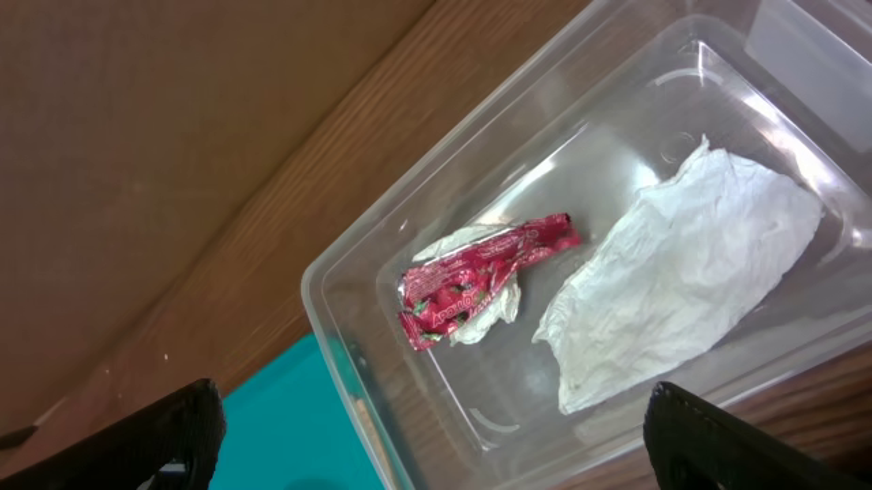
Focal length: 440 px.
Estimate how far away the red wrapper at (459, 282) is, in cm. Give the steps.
Real span ≈ 13.6 cm
Edges: (400, 320), (565, 214)
Span in the image = sqrt((565 - 400)^2 + (320 - 214)^2) = 196 px
Depth = focal length * real span / span in the image = 440 * 13.6 / 196 = 30.5 cm
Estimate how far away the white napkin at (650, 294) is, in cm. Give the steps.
Real span ≈ 17.9 cm
Edges: (559, 387), (773, 172)
Span in the image = sqrt((773 - 559)^2 + (387 - 172)^2) = 303 px
Depth = focal length * real span / span in the image = 440 * 17.9 / 303 = 26.0 cm
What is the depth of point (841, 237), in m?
0.240
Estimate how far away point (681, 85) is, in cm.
28.5
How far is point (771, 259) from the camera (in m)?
0.245
